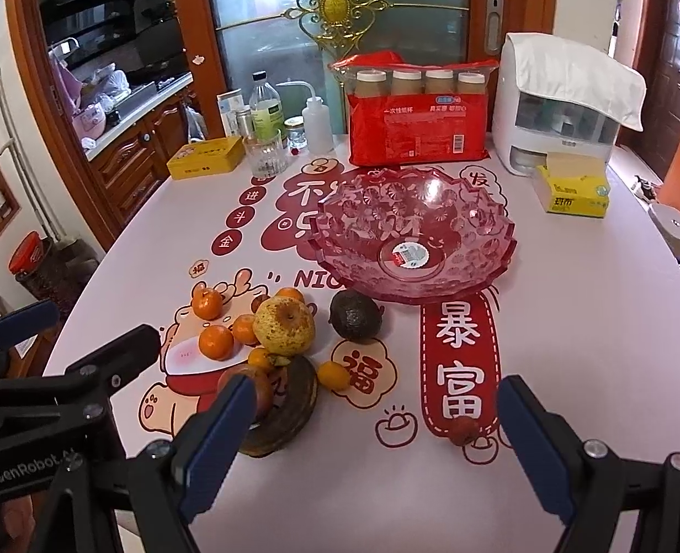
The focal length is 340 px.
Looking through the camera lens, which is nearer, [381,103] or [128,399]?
[128,399]

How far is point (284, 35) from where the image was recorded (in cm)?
65.8

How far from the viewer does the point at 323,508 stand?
0.279 meters

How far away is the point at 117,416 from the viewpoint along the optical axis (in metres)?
0.361

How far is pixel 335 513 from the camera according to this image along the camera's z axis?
0.274 meters

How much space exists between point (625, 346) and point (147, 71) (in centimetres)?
248.9

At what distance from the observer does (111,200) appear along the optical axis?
1.293 m

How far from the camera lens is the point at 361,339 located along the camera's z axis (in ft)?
1.250

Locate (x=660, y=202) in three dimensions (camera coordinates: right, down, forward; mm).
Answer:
(2168, -540, 1476)

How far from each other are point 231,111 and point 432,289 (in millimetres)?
684

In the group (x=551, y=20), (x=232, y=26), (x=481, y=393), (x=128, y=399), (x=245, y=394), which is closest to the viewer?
(x=245, y=394)

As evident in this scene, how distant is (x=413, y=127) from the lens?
0.598 metres

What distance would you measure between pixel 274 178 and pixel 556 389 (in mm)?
635

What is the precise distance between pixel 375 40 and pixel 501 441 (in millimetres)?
799

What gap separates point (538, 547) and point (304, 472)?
0.853 ft

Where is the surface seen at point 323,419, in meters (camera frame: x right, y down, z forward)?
(-0.021, 0.155, 0.345)

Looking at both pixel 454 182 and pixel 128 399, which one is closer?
pixel 128 399

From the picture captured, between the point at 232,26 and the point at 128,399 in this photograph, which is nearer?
the point at 128,399

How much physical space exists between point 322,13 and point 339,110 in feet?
0.881

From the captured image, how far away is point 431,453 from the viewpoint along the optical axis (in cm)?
30.4

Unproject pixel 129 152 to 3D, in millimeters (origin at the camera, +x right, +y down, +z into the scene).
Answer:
(-1069, -617, 1375)

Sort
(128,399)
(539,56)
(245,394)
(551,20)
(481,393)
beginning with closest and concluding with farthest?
(245,394), (481,393), (128,399), (539,56), (551,20)

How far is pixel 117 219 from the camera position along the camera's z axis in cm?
129.7
